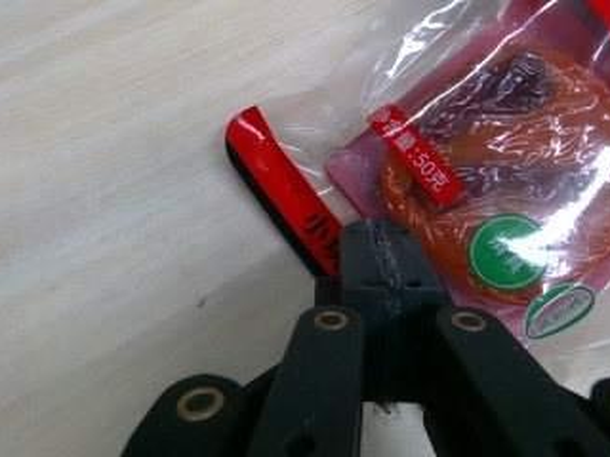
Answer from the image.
Input: Which of these is closer to the viewer: the point at (48, 166) or the point at (416, 429)? Tell me briefly.
Output: The point at (416, 429).
Input: What's the depth to the point at (2, 271)? Report lengths in millimetres. Roughly is fine. Tell me briefly.
Output: It's about 110 millimeters away.
Input: How far from the camera would you say the point at (403, 179) is? Report lengths in millimetres. Roughly is fine. Tell me briefly.
Output: Roughly 98 millimeters.
Input: How far does the point at (94, 288) lie from the point of view of this shot? Report lengths in millimetres. Roughly is fine. Tell me briefly.
Output: Approximately 110 millimeters.
